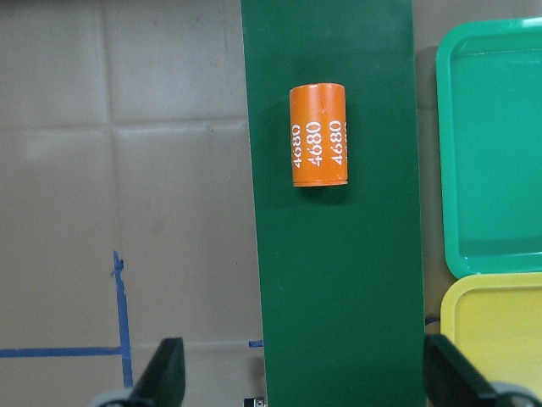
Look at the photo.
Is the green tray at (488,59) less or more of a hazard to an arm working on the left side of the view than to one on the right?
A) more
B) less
B

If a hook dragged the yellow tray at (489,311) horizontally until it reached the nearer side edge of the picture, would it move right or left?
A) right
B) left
A

